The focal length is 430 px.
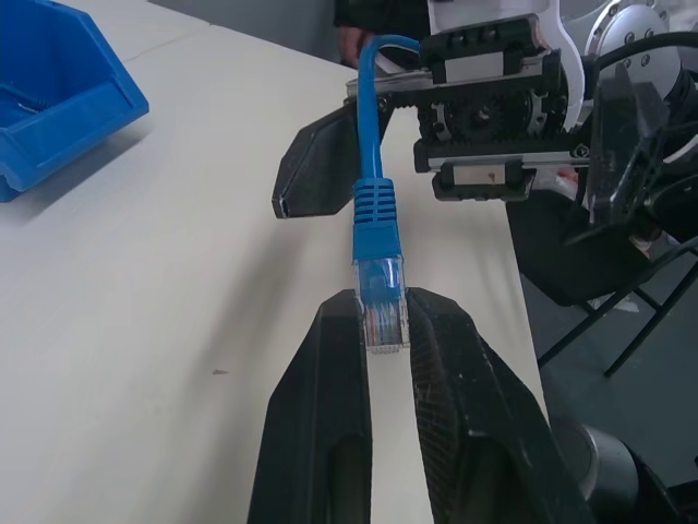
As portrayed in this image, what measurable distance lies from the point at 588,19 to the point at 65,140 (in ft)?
0.909

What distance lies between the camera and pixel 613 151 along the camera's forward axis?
10.6 cm

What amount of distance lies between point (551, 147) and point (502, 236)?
21.3cm

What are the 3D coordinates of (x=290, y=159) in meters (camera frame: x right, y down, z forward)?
(-0.017, -0.031, 0.128)

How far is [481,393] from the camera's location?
0.210 feet

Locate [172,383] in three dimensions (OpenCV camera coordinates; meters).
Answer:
(-0.077, 0.052, 0.189)

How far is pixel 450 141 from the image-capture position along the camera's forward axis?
0.510 ft

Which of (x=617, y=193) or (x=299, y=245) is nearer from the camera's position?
(x=617, y=193)

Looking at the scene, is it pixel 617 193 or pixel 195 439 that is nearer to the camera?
pixel 617 193

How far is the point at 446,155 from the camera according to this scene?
0.154m

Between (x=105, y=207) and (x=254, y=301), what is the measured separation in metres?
0.116

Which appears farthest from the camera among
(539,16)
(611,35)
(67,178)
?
(67,178)

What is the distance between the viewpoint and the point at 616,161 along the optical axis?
0.340 feet

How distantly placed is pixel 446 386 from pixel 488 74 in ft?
0.361

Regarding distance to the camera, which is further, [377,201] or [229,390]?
[229,390]

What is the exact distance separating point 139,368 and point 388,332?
5.66 inches

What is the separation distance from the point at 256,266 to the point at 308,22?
2.564 feet

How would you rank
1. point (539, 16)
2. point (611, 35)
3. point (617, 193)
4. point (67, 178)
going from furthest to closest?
1. point (67, 178)
2. point (611, 35)
3. point (539, 16)
4. point (617, 193)

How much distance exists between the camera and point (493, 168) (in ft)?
0.490

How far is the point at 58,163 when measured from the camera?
0.792 feet

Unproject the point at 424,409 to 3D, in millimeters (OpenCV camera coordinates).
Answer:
(13, 25, 75)

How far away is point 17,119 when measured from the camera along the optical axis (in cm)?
30.4

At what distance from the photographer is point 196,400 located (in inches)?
7.35
